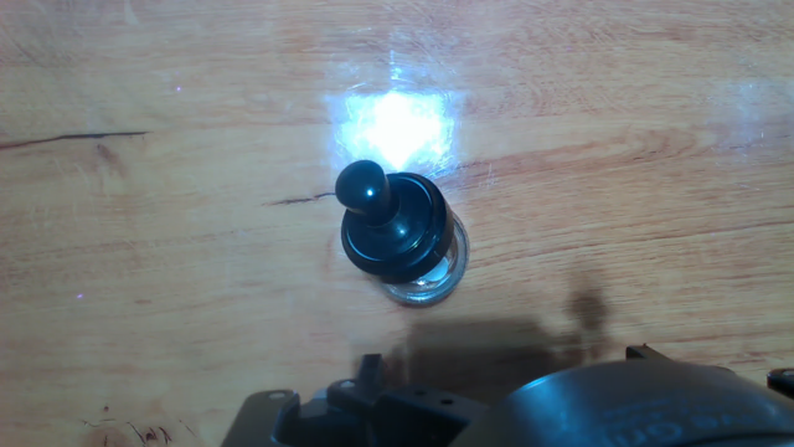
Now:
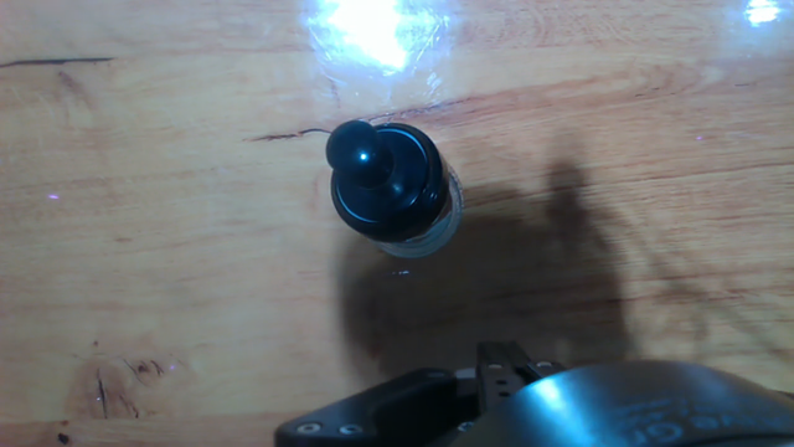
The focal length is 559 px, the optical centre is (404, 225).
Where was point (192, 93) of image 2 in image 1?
[218, 162]
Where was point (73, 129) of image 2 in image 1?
[106, 196]
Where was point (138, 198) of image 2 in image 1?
[160, 260]
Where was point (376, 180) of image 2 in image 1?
[382, 219]
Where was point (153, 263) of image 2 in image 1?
[169, 325]
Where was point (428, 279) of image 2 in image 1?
[440, 341]
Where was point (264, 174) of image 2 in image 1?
[281, 236]
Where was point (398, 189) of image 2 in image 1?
[403, 231]
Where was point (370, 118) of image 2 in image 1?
hidden
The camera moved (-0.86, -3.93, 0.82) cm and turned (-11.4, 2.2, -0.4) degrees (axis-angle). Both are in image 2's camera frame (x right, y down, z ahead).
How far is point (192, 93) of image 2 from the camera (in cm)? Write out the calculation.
Same point in image 1: (218, 162)
Lens distortion: small
Without the rotation = (218, 162) rotated by (11.4, -2.2, 0.4) degrees = (186, 42)
Parallax in y = 42 - 93 = -51 px
Pixels from centre = 42 - 225 = -183 px
Depth = (focal length * move down - pixels from centre * move ahead) / parallax = (559 * (-3.93) - (-183) * 0.82) / (-51) = (-2196.87 - (-150.06)) / (-51) = -2046.81 / (-51) = 40.1 cm
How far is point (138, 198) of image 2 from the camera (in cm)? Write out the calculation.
Same point in image 1: (160, 260)
Lens distortion: small
Without the rotation = (160, 260) rotated by (11.4, -2.2, 0.4) degrees = (132, 146)
Parallax in y = 146 - 198 = -52 px
Pixels from centre = 146 - 225 = -79 px
Depth = (focal length * move down - pixels from centre * move ahead) / parallax = (559 * (-3.93) - (-79) * 0.82) / (-52) = (-2196.87 - (-64.78)) / (-52) = -2132.09 / (-52) = 41.0 cm
